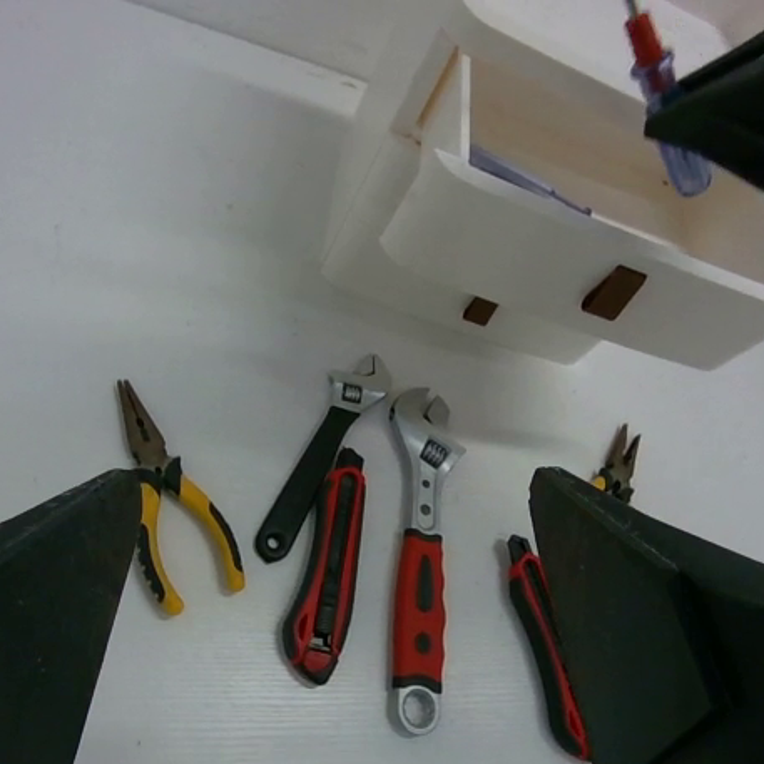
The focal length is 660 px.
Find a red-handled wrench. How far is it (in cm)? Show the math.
Pixel: (418, 418)
Edge pixels: (426, 388), (429, 731)
Apparent size = sqrt((429 - 426)^2 + (731 - 388)^2) = 343 px
Physical size ≈ 24.9 cm
Distance = focal length * physical size / apparent size = 660 * 24.9 / 343 = 47.9 cm
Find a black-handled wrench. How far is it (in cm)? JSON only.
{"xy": [360, 388], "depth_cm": 50.8}
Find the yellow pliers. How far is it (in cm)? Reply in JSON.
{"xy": [159, 472], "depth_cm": 41.9}
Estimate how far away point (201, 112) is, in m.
0.600
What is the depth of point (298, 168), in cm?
61.1
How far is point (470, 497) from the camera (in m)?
0.508
